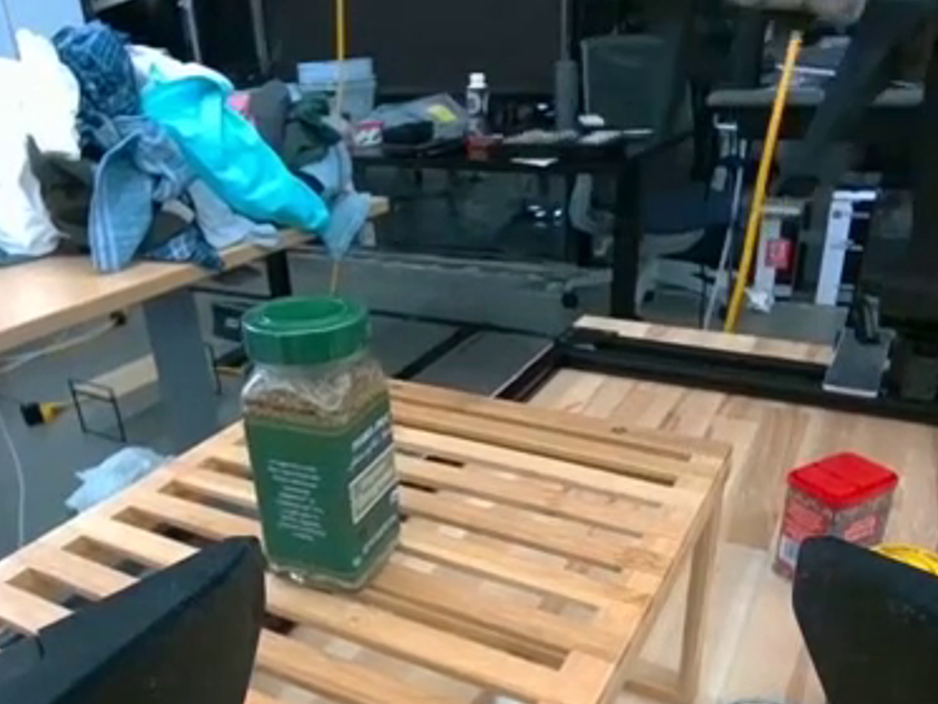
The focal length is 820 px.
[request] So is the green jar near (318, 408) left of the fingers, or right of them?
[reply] Left, judging by the image.
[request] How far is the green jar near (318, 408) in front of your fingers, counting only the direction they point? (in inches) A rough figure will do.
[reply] Approx. 7 in.
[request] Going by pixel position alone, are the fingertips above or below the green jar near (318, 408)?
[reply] In the picture, the fingertips are below the green jar near (318, 408).
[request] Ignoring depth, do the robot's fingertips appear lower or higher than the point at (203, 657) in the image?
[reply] The robot's fingertips are higher in the image.
